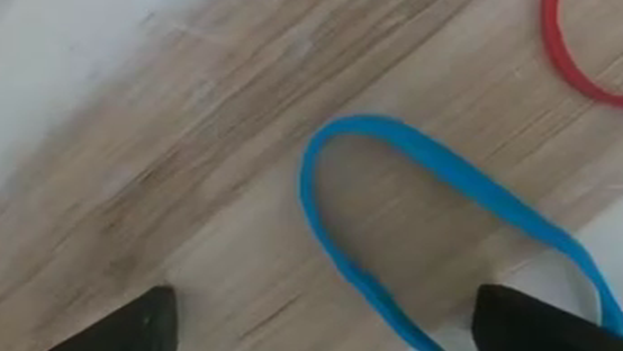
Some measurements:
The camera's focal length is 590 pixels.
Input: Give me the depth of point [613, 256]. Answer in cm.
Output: 10.2 centimetres
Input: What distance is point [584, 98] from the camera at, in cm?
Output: 9.4 centimetres
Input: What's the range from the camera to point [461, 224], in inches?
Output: 3.9 inches
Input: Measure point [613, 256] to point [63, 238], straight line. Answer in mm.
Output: 94 millimetres
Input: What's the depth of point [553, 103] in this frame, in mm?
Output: 94 millimetres
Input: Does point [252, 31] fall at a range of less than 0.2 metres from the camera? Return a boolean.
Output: True
